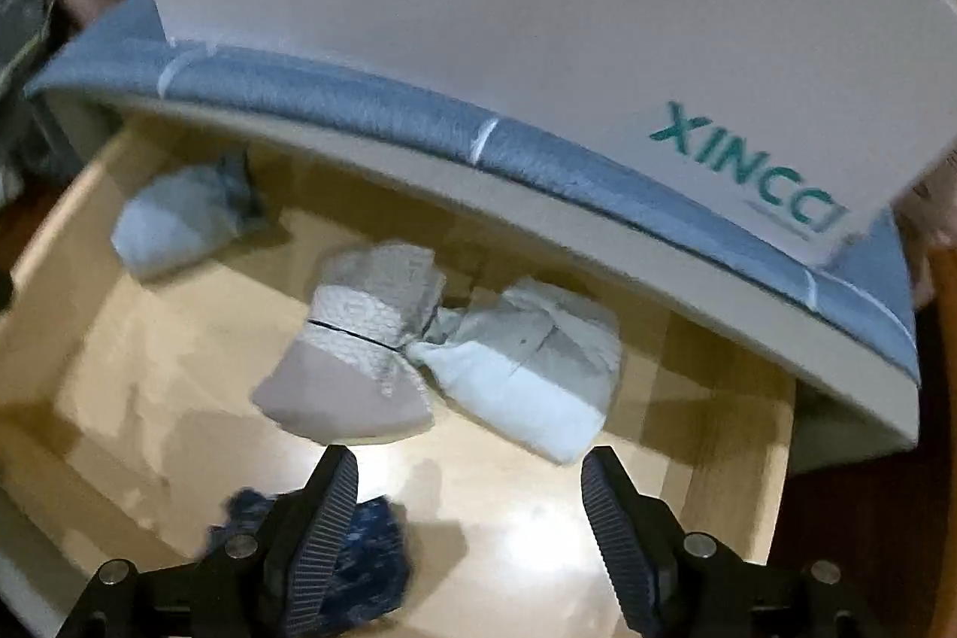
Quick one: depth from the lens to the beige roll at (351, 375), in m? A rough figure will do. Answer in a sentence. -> In camera coordinates, the beige roll at (351, 375) has a depth of 0.21 m.
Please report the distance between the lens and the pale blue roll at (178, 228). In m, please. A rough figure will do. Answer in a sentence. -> Looking through the camera, the pale blue roll at (178, 228) is about 0.22 m away.
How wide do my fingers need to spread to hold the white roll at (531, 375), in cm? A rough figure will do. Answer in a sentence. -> The width of the white roll at (531, 375) is 10 cm.
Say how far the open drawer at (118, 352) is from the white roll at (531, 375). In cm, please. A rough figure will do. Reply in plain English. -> Straight-line distance, the open drawer at (118, 352) to the white roll at (531, 375): 25 cm.
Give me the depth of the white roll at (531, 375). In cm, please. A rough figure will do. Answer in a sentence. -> The distance between the lens and the white roll at (531, 375) is 22 cm.
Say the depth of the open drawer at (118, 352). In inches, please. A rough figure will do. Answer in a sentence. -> The estimated depth of the open drawer at (118, 352) from the camera is 9 in.
